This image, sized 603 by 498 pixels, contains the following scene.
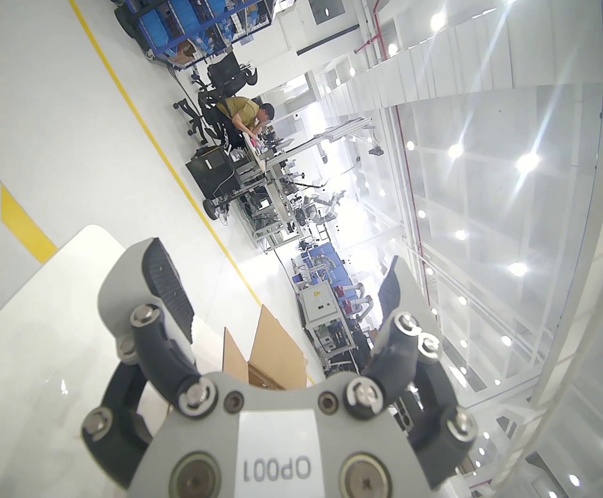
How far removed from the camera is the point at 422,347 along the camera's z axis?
3.42 inches

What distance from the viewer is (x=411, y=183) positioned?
19.312ft

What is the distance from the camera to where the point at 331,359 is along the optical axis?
512.6 centimetres

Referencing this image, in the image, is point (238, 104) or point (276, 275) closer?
point (238, 104)

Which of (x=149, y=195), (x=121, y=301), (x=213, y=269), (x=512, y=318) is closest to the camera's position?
(x=121, y=301)

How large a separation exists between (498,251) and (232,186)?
5176mm

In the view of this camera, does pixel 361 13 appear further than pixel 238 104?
Yes

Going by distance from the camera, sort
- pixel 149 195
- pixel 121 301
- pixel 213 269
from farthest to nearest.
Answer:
pixel 213 269 → pixel 149 195 → pixel 121 301

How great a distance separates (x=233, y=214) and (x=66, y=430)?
3.656 m

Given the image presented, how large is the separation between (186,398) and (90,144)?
1.873m

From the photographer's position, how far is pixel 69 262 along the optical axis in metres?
0.347

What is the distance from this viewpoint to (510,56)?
2.074 m

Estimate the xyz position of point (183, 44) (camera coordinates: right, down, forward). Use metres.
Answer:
(-1.430, -2.786, 2.940)

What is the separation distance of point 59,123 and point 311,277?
509.5 centimetres

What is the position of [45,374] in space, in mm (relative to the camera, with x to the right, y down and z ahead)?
(-301, 161, 253)

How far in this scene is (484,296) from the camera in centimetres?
484.0

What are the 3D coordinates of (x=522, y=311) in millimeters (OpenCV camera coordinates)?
(4584, 1296, 4055)

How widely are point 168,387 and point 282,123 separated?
23.891ft

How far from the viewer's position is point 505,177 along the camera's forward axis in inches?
138.07

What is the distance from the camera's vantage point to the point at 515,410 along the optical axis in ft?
13.893

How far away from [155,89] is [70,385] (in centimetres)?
344.7

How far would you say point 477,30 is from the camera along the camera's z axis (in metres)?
2.246

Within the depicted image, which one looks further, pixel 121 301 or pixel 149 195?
pixel 149 195
